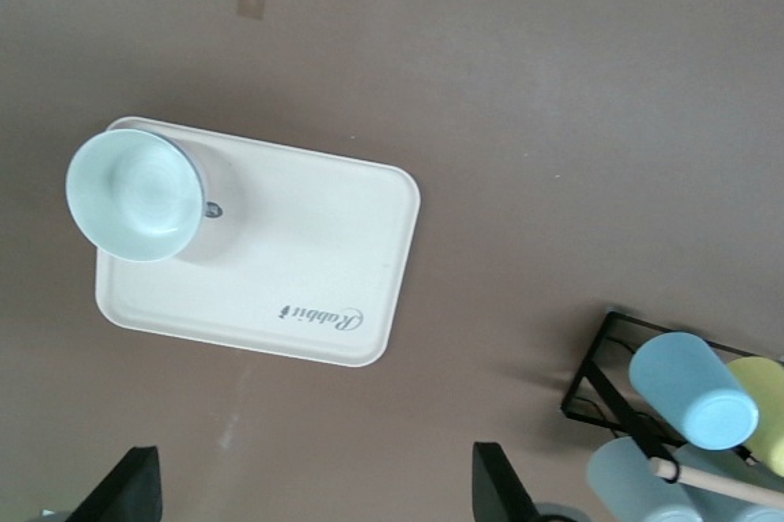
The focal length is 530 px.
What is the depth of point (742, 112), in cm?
49.1
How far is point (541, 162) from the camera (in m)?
0.508
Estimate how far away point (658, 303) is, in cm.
55.4
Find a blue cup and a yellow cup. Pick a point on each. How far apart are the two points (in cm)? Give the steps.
Blue cup: pixel (677, 370), depth ≈ 44.7 cm
Yellow cup: pixel (761, 374), depth ≈ 46.7 cm
Gap in the image plane ≈ 8.9 cm
Depth gap = 46.7 - 44.7 = 2.0 cm
Straight-line distance = √(gap in the image plane² + depth gap²) = √(8.9² + 2.0²) = 9.1 cm
